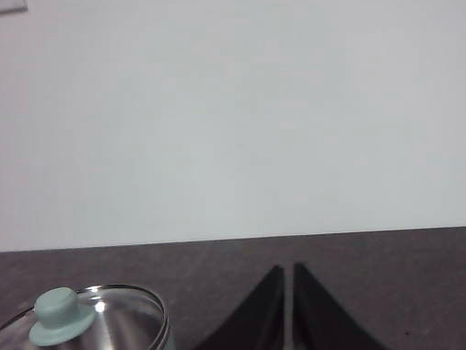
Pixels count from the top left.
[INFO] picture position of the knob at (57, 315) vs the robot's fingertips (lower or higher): lower
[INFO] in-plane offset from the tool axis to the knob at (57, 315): left: 0.18m, down: 0.14m
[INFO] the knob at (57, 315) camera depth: 0.32m
